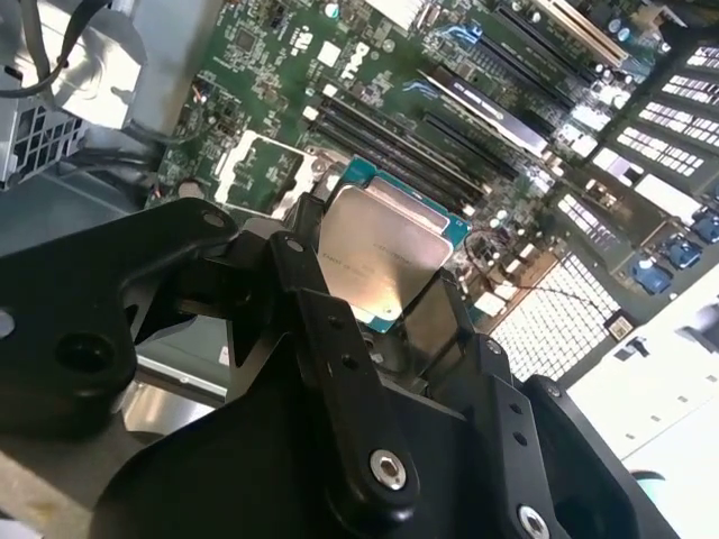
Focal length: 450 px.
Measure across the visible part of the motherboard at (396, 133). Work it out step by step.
Physical size ≈ 31.8 cm
Edges: (175, 133), (592, 133)
Size in the image = 592 − 175 = 417 px
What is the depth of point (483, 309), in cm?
38.8
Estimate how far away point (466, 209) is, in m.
0.349
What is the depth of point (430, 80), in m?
0.256
